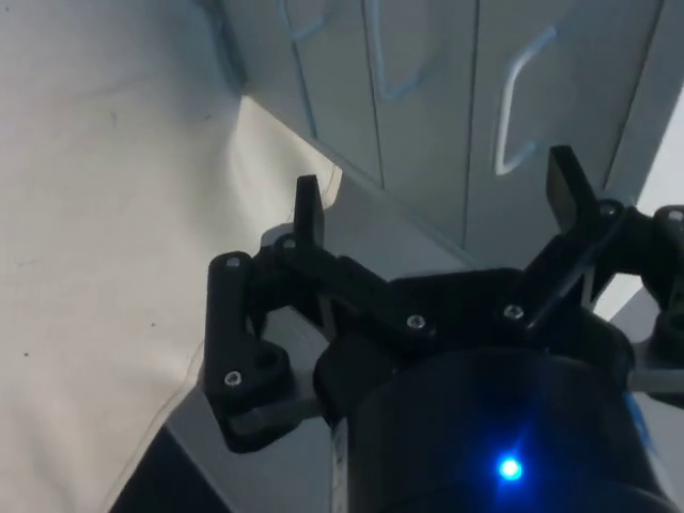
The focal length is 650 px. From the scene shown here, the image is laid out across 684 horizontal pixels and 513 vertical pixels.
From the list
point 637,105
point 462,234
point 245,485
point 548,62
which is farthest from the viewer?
point 245,485

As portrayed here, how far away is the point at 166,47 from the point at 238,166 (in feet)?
0.46

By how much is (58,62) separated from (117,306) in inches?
9.82

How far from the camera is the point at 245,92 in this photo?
55.1 cm

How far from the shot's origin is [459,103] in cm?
33.4

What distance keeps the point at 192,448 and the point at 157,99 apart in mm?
1262

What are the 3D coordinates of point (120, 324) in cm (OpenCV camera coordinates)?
(-21.7, 5.4, 63.2)

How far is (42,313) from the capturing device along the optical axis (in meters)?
0.56

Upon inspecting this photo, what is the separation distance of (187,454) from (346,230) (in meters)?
0.69

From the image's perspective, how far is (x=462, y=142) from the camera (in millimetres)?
354

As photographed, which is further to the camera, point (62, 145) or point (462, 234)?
point (62, 145)

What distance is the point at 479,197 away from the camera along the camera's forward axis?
0.38 meters

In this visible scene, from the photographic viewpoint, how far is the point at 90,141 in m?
0.49

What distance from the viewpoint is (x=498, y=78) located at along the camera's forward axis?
11.71 inches

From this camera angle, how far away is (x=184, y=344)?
722 mm

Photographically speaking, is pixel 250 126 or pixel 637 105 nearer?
pixel 637 105

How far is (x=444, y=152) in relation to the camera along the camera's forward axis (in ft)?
1.23

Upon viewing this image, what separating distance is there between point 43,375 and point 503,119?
0.50m

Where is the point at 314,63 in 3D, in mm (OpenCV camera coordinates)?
(-20, -135, 431)

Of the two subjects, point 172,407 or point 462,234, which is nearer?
point 462,234

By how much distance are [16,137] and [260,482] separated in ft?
3.91

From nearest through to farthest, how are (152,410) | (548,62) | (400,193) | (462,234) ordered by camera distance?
1. (548,62)
2. (462,234)
3. (400,193)
4. (152,410)

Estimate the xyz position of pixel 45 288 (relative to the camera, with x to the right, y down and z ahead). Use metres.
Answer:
(-0.247, 0.016, 0.542)
